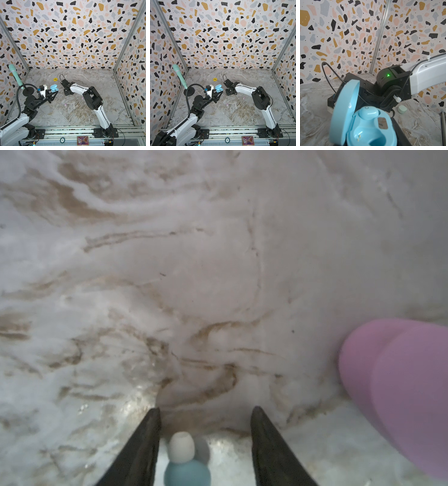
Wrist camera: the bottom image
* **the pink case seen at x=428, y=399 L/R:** right
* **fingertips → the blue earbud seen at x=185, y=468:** 0.020 m
